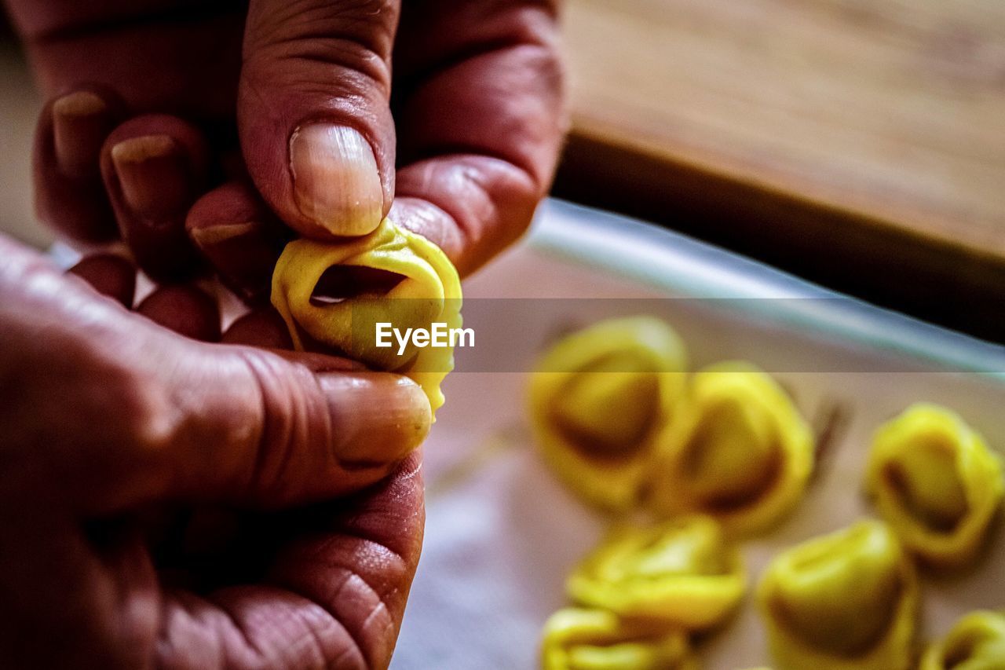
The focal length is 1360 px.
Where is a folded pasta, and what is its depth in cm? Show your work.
Pixel: (370, 299)
Edges: (276, 267), (458, 327)
Apparent span = √((458 − 276)² + (327 − 267)²) = 192 px
Real span ≈ 2.6 cm
Distance from the camera = focal length × real span ÷ apparent span = 1360 × 2.6 ÷ 192 = 18.4 cm
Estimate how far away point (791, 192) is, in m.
0.271
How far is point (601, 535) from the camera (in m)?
0.268
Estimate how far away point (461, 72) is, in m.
0.252
